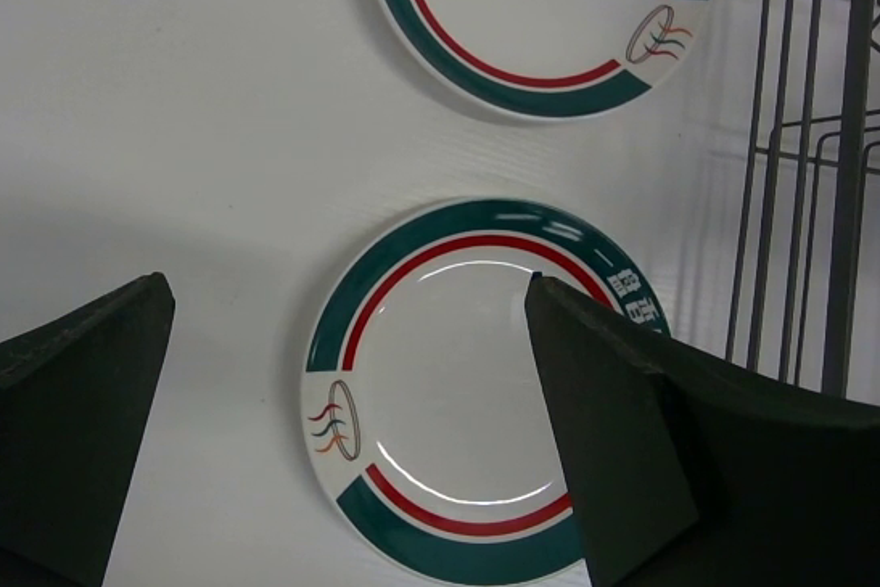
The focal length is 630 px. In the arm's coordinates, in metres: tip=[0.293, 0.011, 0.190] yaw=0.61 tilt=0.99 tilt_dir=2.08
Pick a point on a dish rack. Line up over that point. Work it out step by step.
Dish rack: pixel (842, 150)
Spot straight below the gripper: (311, 285)
Offset right in the picture ≈ 0.286 m
Offset up in the picture ≈ 0.069 m
Picture right, in the arm's axes = (cos(yaw), sin(yaw)) = (cos(0.61), sin(0.61)) = (0.820, 0.573)
Picture up, in the arm's axes = (-sin(yaw), cos(yaw)) = (-0.573, 0.820)
Move = offset right × picture right + offset up × picture up = 0.286 × (0.820, 0.573) + 0.069 × (-0.573, 0.820) = (0.195, 0.220) m
Target = tip + move = (0.293, 0.011) + (0.195, 0.220) = (0.488, 0.231) m
Distance to move = √(0.195² + 0.220²) = 0.294 m
Lined up to begin with (within 0.02 m)? 0.294 ≥ 0.02, so no
